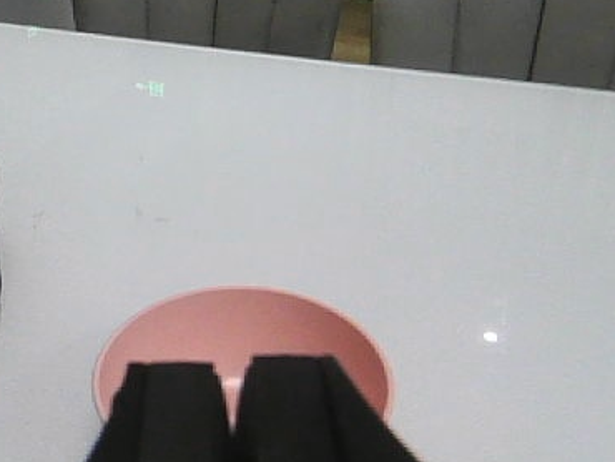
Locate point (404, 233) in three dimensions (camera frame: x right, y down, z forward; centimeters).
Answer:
(6.9, 0.2, 60.4)

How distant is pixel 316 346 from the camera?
422 mm

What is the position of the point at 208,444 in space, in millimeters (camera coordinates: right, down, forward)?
(-12, 26, 99)

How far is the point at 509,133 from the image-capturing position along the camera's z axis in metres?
0.769

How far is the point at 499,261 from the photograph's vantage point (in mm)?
578

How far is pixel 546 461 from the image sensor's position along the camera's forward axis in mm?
422

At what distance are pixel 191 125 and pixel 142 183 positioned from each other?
0.124 metres

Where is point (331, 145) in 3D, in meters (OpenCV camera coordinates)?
(0.021, -0.076, 0.730)

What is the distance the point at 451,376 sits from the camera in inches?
18.53

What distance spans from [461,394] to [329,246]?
0.159 m

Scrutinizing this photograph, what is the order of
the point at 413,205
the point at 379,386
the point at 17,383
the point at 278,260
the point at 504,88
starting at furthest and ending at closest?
the point at 504,88, the point at 413,205, the point at 278,260, the point at 17,383, the point at 379,386

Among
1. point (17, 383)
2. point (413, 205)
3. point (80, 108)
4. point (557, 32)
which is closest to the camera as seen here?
point (17, 383)

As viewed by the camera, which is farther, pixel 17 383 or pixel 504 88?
pixel 504 88

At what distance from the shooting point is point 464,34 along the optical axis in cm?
127.4

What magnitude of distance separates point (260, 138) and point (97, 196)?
0.569ft

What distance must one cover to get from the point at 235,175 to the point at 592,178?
28.9 centimetres

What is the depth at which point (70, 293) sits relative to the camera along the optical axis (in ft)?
1.683

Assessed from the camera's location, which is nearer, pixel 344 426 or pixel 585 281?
pixel 344 426

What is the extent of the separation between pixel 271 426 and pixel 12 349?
397 mm

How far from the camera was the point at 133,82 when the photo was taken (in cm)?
84.2

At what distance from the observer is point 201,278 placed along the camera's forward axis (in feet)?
1.760

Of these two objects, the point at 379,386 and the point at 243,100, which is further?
the point at 243,100

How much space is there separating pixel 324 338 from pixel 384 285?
0.134m
